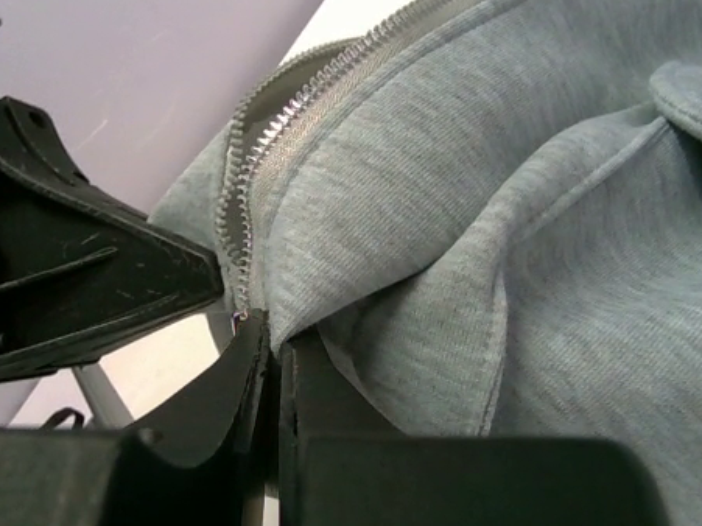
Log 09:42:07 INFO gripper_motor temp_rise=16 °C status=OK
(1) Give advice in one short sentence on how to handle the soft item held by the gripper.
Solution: Grip the fabric gently and keep the metal teeth from snagging it.
(2) how far is point <662, 315> from the zipper at pixel <277, 125> in real life
In millimetres, please. Roughly is fine.
Solution: 98
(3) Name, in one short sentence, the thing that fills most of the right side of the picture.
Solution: It is a grey fabric garment.
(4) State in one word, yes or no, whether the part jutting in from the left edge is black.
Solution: Yes
(5) How far back from the lens is the zipper at pixel <277, 125> (millimetres)? Roughly is fine.
Solution: 153
(6) Estimate how far point <80, 245> lies from point <119, 19> in the physical scene. In millimetres, please. Roughly is fine.
Solution: 668
(7) Tell me the distance between the camera and point <662, 315>. In millimetres, please. Roughly is fine.
Solution: 141
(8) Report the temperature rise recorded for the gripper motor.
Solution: 16 °C
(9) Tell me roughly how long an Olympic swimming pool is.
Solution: 50 metres
